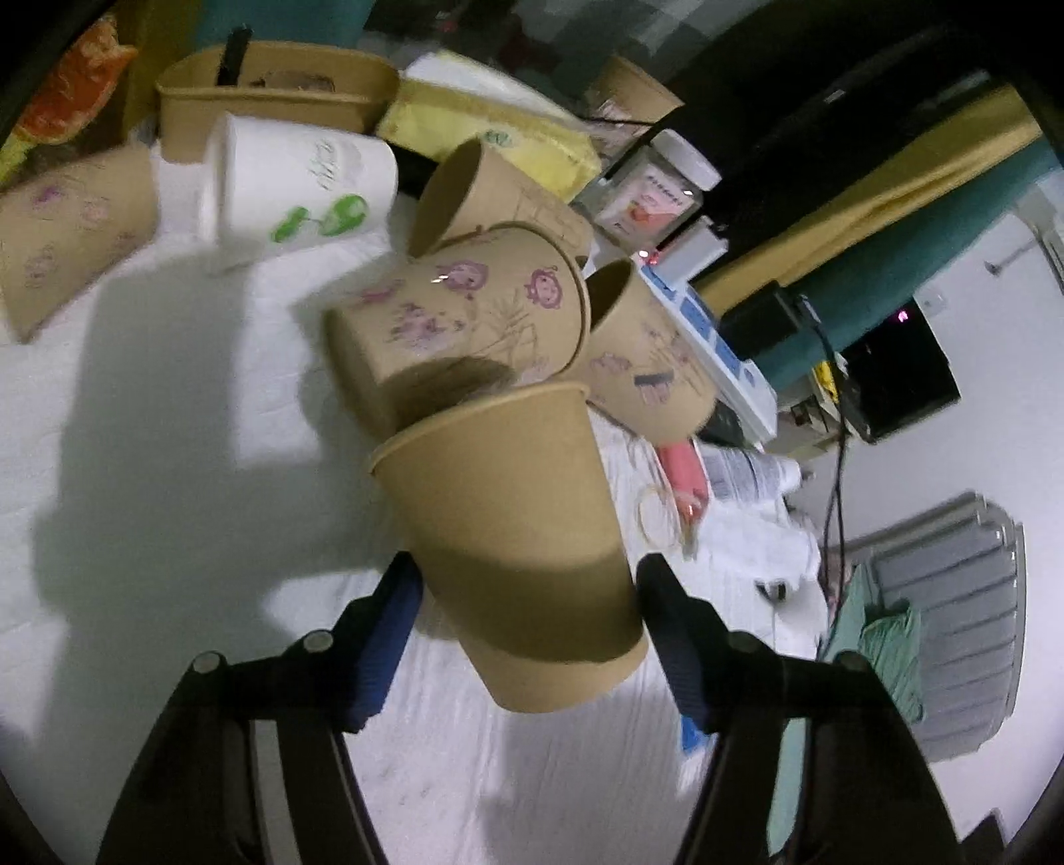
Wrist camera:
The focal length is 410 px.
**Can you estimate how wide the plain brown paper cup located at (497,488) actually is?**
6 centimetres

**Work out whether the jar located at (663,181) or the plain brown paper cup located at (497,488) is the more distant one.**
the jar

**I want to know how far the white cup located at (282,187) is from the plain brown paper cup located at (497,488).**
14 centimetres

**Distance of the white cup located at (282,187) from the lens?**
11 centimetres

